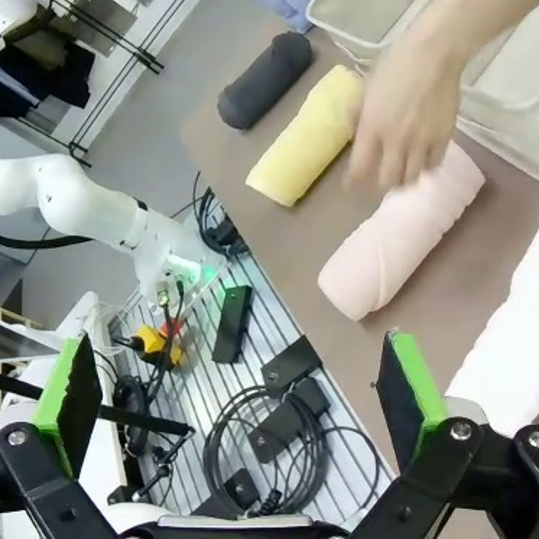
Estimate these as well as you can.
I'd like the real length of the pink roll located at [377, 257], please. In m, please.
0.22 meters
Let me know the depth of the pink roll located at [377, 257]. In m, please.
0.54 meters
